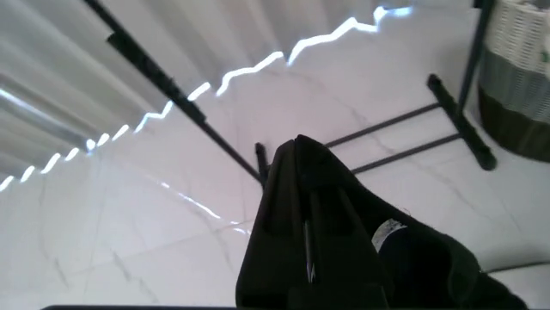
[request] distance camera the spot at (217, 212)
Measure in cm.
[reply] 113.2 centimeters
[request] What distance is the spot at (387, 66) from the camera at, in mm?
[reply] 1178 millimeters
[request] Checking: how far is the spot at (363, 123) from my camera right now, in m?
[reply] 1.091 meters
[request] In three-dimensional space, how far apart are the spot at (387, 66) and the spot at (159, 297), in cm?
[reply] 128.6 centimeters
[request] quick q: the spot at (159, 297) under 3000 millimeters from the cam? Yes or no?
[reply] yes
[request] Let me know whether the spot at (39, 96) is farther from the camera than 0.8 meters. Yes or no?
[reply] yes
